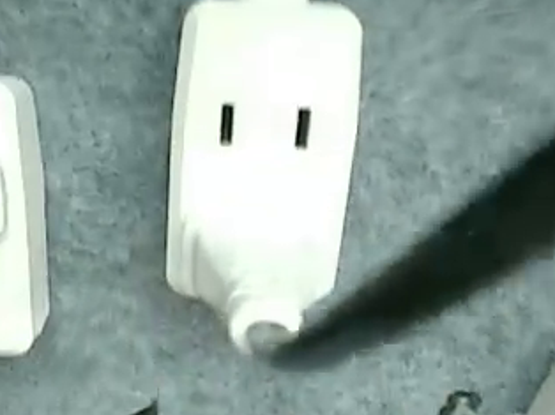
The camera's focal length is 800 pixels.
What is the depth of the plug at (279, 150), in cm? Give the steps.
True span ≈ 2.9 cm
Opposite edges: (173, 144), (352, 155)
Span in the image = √((352 − 173)² + (155 − 144)²) = 179 px
Distance = focal length × true span ÷ span in the image = 800 × 2.9 ÷ 179 = 13.0 cm
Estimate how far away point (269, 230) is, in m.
0.131
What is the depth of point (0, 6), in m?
0.139
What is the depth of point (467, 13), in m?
0.135
